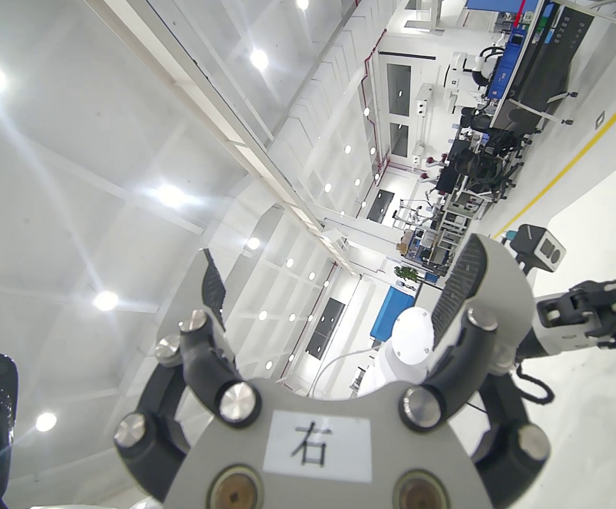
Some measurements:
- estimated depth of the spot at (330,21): 5111 mm
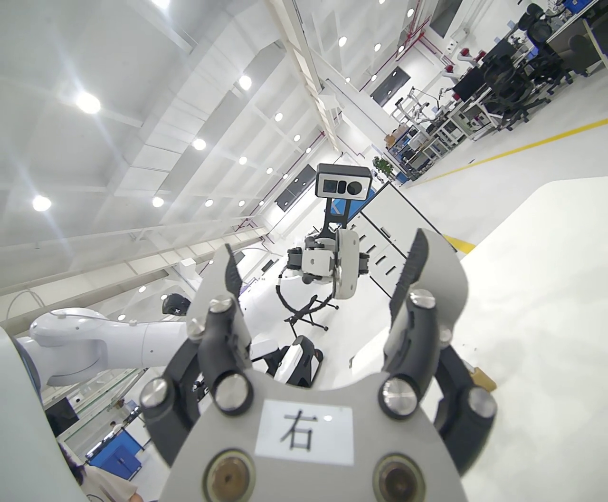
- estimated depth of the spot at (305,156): 6875 mm
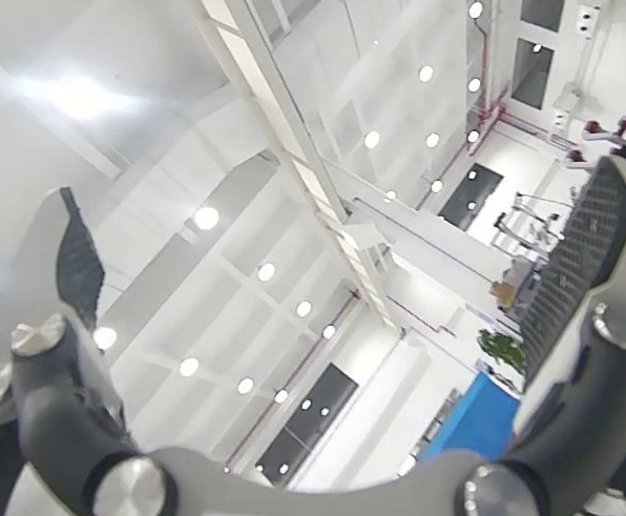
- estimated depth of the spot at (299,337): 8368 mm
